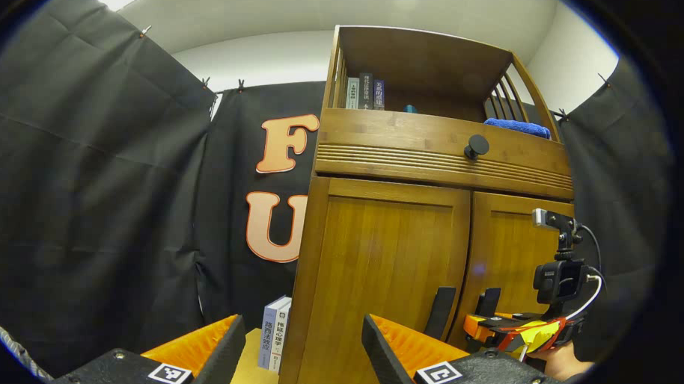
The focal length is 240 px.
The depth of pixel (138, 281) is 55.0 centimetres.
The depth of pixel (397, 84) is 82.5 centimetres.
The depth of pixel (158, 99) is 68.6 centimetres.
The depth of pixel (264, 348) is 48.8 centimetres.
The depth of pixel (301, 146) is 99.1 centimetres.
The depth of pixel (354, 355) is 32.0 centimetres.
